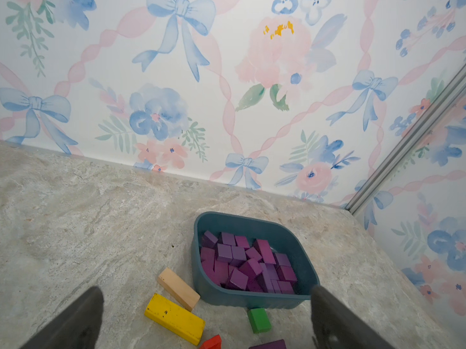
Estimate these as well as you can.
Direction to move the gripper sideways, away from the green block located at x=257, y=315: left.
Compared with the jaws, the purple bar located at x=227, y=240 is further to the right in the image.
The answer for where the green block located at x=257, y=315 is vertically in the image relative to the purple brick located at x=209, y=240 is down.
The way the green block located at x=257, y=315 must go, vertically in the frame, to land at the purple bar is up.
